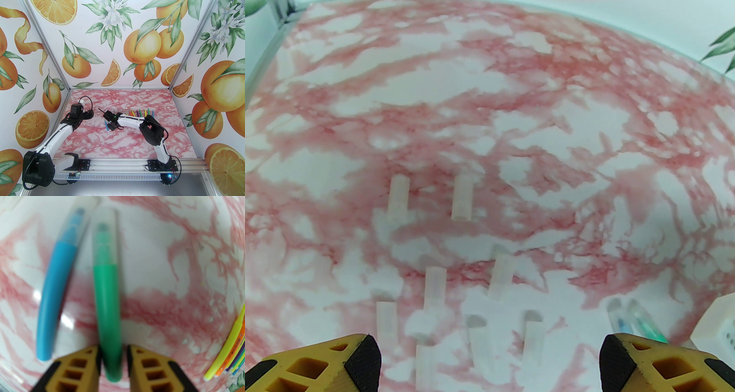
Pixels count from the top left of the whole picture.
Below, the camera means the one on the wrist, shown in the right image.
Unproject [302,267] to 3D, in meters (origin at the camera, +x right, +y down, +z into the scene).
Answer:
(-0.152, 0.057, 0.209)

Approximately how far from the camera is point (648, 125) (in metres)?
0.32

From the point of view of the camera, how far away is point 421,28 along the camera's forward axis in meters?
0.32

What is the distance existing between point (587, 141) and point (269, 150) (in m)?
0.32

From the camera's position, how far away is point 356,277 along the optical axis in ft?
0.70

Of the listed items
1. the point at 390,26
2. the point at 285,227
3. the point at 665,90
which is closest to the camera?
the point at 285,227

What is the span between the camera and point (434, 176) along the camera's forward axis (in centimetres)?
25.5

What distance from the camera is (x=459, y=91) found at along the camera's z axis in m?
0.29

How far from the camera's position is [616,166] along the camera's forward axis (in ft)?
0.94

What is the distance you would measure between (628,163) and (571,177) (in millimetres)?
72

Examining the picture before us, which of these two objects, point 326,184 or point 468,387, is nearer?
point 468,387

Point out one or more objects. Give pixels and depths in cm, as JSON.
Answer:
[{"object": "loose caps", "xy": [462, 197], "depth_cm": 24.8}]

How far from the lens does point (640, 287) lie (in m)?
0.24

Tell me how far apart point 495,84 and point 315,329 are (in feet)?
0.92

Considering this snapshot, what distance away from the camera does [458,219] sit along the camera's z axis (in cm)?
24.3

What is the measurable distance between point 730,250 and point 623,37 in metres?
0.33

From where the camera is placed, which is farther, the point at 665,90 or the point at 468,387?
the point at 665,90

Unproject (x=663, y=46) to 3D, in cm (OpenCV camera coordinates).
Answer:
(30.4, -26.4, 42.2)
